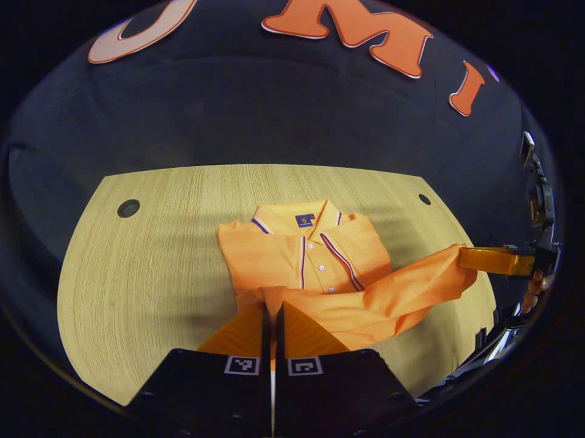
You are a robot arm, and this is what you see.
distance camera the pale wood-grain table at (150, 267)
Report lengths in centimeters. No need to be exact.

around 25 cm

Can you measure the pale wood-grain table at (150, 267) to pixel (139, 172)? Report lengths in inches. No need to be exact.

around 13 in

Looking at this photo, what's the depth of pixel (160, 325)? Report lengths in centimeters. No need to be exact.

around 19 cm

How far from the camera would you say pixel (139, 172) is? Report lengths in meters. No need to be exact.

around 0.39 m

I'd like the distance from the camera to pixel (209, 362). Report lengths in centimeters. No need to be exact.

around 6 cm

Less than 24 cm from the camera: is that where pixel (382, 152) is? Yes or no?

no

